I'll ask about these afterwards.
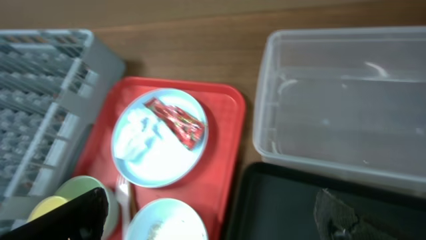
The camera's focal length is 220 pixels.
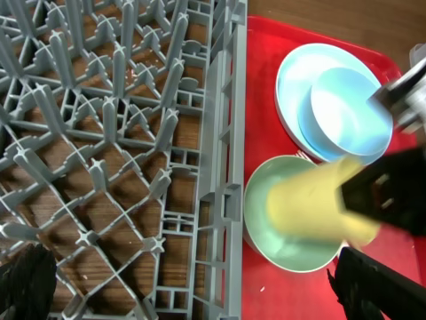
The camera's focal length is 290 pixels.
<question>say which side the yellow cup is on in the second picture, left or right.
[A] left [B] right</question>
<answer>B</answer>
